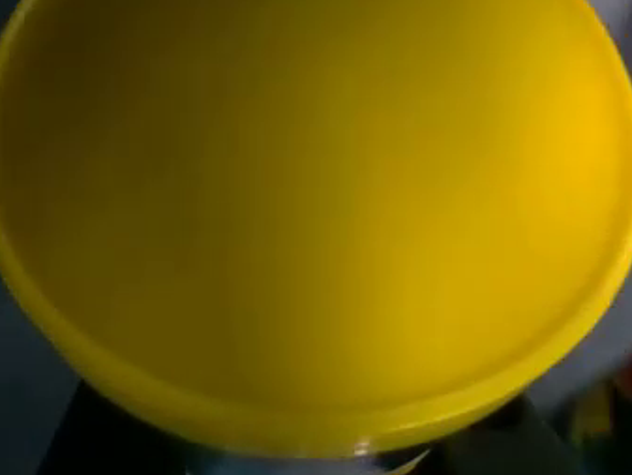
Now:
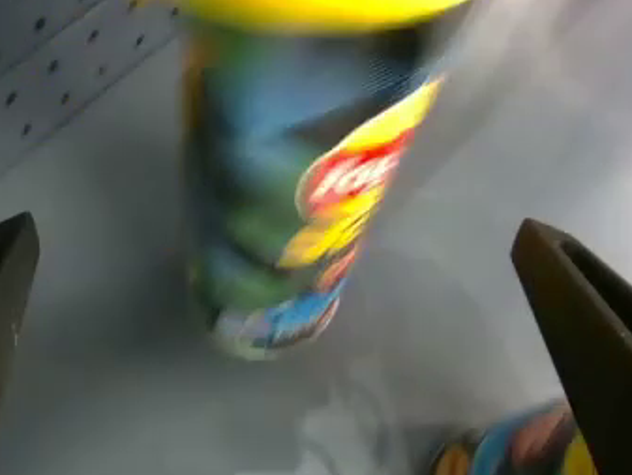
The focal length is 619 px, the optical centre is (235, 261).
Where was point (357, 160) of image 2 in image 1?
moved
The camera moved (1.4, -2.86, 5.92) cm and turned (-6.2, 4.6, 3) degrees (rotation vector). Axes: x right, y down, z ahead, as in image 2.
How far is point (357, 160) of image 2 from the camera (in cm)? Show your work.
Match in image 1: it moved, so can't triangulate
Depth: about 12.7 cm
